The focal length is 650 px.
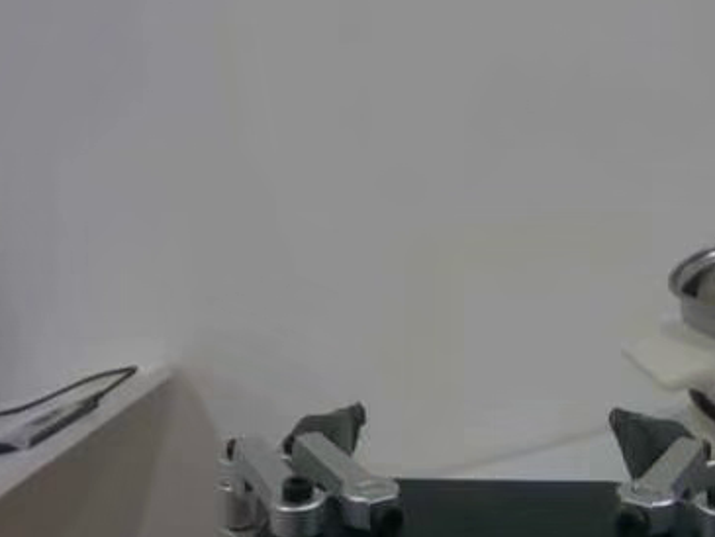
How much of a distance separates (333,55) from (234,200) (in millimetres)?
192

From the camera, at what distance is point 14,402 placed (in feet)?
2.66

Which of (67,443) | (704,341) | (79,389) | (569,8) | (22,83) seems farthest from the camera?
(22,83)

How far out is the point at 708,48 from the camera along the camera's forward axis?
2.053 feet

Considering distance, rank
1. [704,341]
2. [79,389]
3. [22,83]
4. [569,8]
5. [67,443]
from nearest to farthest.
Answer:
[704,341] < [67,443] < [569,8] < [79,389] < [22,83]

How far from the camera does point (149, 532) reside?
809mm

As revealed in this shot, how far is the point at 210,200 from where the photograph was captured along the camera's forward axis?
0.74 meters

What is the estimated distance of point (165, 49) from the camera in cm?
73.2

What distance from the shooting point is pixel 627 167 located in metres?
0.66

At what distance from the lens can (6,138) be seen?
0.78 m

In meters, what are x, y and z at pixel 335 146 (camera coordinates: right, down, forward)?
(-0.021, -0.133, 0.712)

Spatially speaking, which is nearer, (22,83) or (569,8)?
(569,8)

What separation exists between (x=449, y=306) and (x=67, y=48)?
1.640 feet

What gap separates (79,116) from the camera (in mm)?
759

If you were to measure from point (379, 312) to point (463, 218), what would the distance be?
141 millimetres

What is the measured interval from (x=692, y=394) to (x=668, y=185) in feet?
1.17

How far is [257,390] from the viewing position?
76.4 centimetres

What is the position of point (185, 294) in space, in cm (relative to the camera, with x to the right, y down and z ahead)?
(-18.8, 2.9, 76.4)

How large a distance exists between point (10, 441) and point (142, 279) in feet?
0.84

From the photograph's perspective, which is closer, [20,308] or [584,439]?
[584,439]

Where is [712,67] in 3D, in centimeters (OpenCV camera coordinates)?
(37.4, -21.4, 62.8)

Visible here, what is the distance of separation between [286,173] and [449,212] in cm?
18.2

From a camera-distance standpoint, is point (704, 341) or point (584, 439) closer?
point (704, 341)
